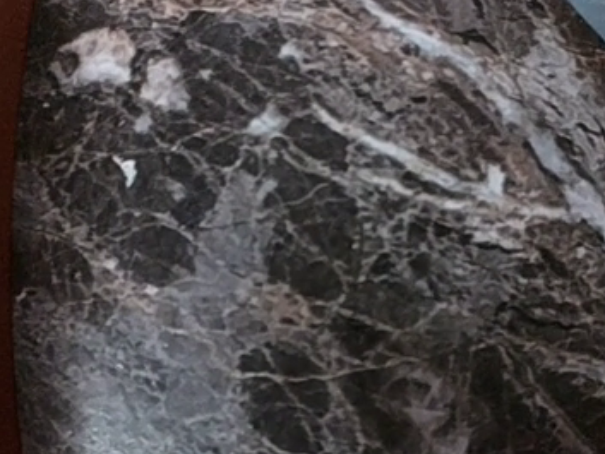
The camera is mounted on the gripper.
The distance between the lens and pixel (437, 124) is 9.7 cm.
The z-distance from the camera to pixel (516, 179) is 9.5 cm.
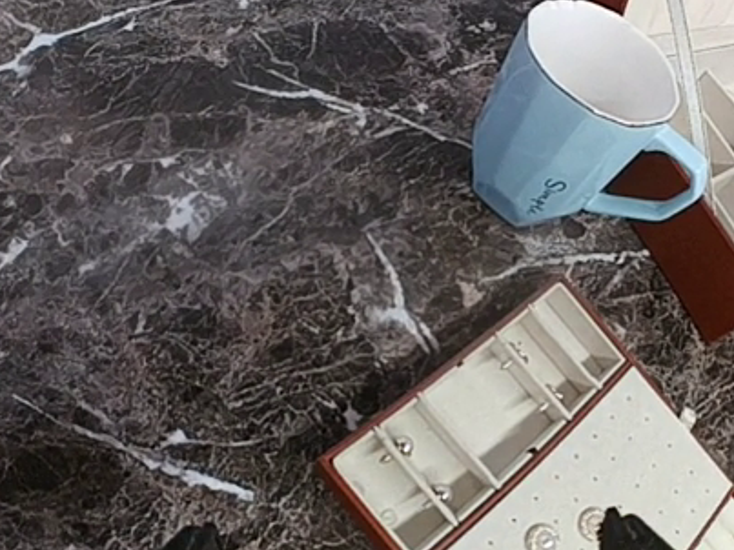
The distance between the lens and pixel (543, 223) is 35.2 cm.
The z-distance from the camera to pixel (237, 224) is 31.1 cm.
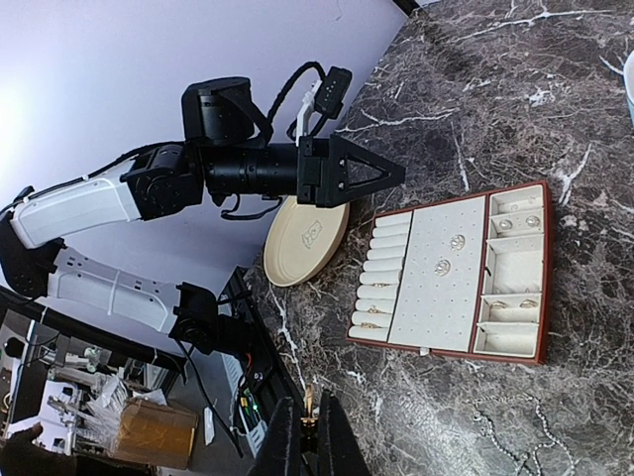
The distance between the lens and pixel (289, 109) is 64.4 cm.
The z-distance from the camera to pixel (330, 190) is 30.3 cm.
